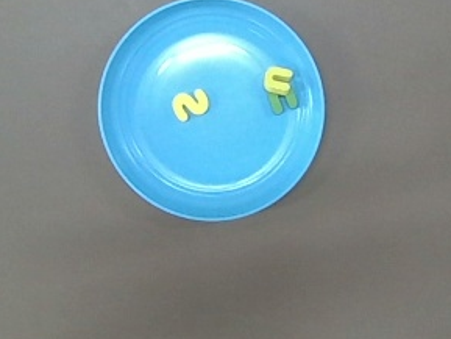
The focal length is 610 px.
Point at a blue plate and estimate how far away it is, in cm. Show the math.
Pixel: (152, 181)
Edges: (99, 108), (325, 108)
Apparent size = 325 - 99 = 226 px
Actual size ≈ 19.8 cm
Distance = focal length · actual size / apparent size = 610 · 19.8 / 226 = 53.4 cm
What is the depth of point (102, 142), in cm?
55.5
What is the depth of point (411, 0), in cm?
54.8
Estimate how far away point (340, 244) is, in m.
0.574
